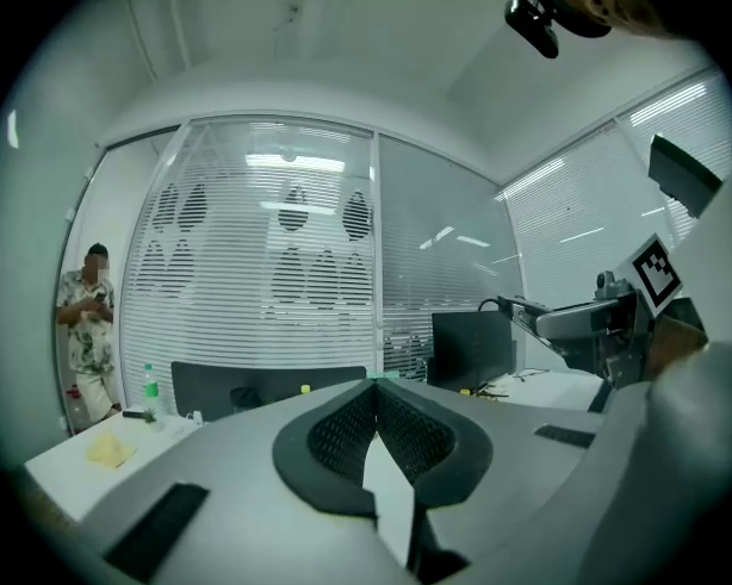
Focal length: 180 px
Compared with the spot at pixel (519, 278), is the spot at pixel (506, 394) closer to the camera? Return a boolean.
True
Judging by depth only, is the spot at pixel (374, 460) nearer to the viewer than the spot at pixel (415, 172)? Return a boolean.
True
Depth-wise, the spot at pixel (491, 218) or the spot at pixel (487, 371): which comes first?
The spot at pixel (487, 371)
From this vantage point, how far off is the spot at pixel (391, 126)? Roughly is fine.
40 inches
